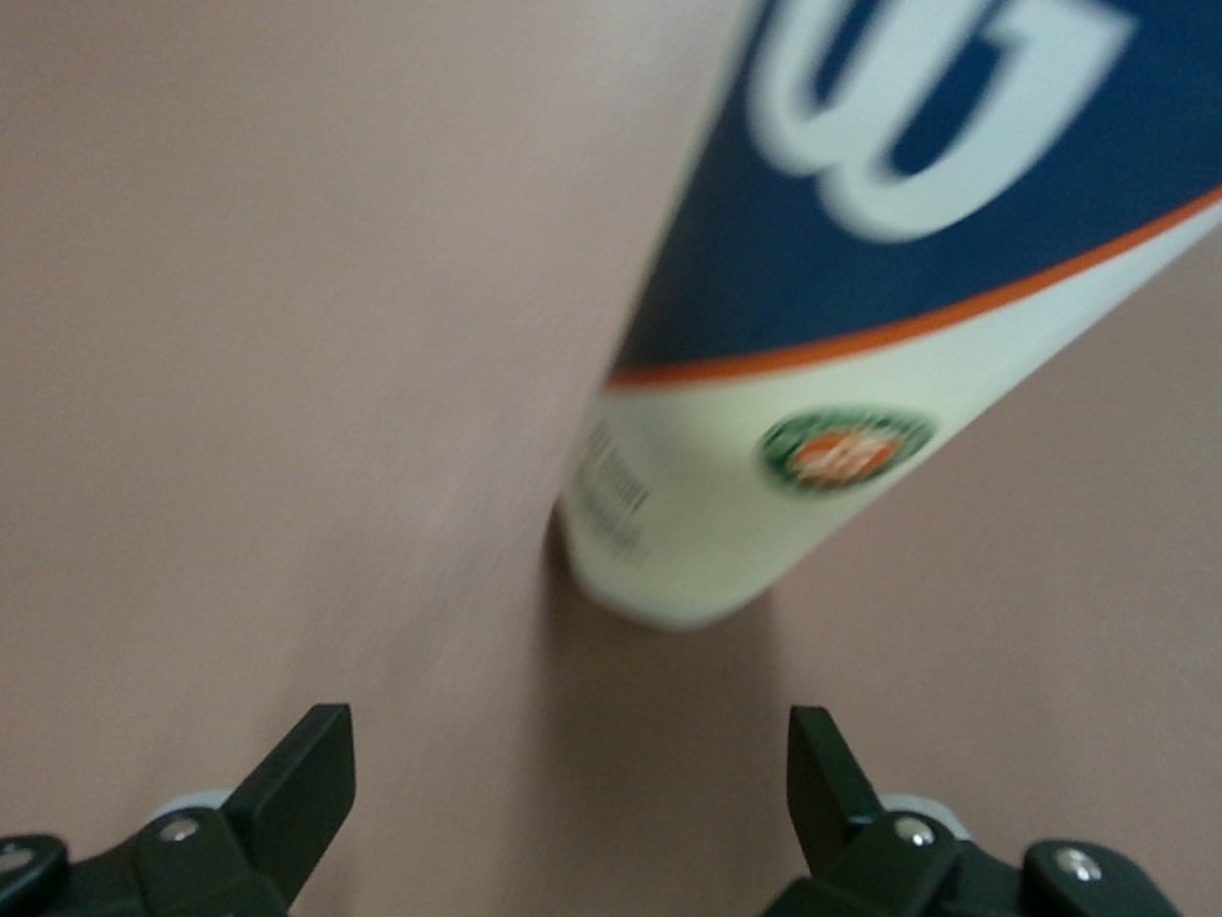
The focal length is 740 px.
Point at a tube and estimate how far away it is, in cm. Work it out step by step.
Position in the image: (858, 363)
Edges: (730, 82), (990, 405)
Apparent span = sqrt((990 - 730)**2 + (405 - 82)**2) = 415 px
True span ~ 6.6 cm
Depth = focal length * true span / apparent span = 740 * 6.6 / 415 = 11.8 cm
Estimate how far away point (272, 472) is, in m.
0.224
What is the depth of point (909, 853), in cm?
10.0
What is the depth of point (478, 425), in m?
0.248
